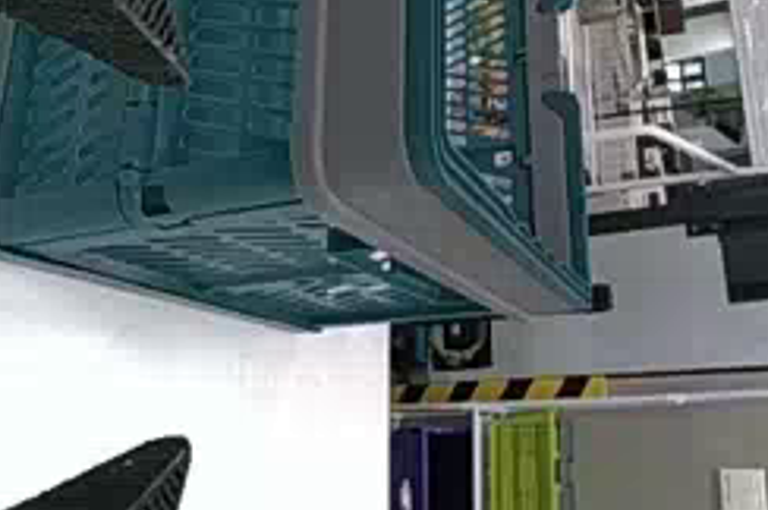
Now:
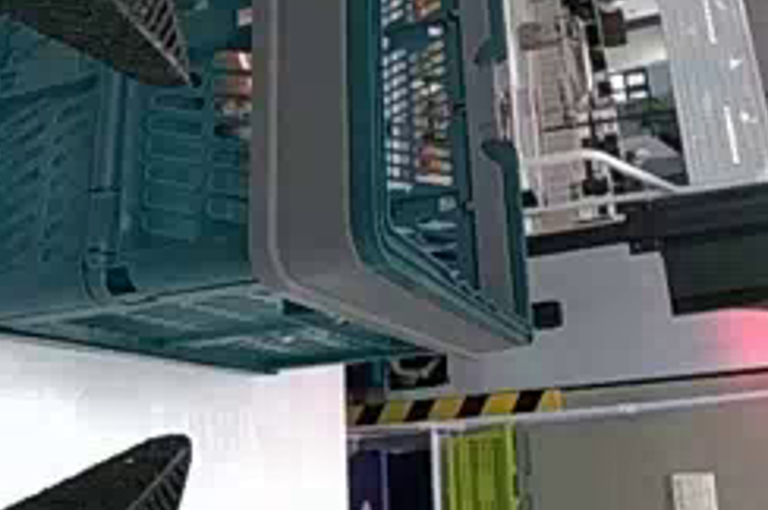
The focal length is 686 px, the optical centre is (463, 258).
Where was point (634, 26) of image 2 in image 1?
[693, 14]
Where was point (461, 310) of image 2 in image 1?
[518, 253]
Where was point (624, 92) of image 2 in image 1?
[680, 82]
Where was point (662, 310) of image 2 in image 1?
[717, 297]
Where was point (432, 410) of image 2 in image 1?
[475, 392]
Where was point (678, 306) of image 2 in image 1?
[735, 294]
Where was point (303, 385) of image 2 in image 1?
[347, 344]
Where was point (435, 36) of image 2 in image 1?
out of view
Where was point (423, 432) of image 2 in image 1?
[465, 413]
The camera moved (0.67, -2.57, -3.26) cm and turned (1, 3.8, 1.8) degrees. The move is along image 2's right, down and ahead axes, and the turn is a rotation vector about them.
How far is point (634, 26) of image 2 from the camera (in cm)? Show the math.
Match in image 1: (693, 14)
Lens distortion: small
Corrected for the turn = (693, 14) rotated by (-1, -3.8, -1.8) degrees = (635, 26)
Disparity in x = 635 − 634 = 1 px, too small to triangulate
Depth by eye ≈ 928.2 cm
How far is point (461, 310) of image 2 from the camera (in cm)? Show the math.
Match in image 1: (518, 253)
Lens distortion: small
Corrected for the turn = (518, 253) rotated by (-1, -3.8, -1.8) degrees = (472, 264)
Disparity in y = 264 − 310 = -46 px
Pixels from centre = 264 − 258 = 6 px
Depth = (focal length × move down − pixels from centre × move ahead) ÷ disparity = (686 × (-2.57) − 6 × (-3.26)) ÷ (-46) = (-1763.02 − (-19.56)) ÷ (-46) = -1743.46 ÷ (-46) = 37.9 cm
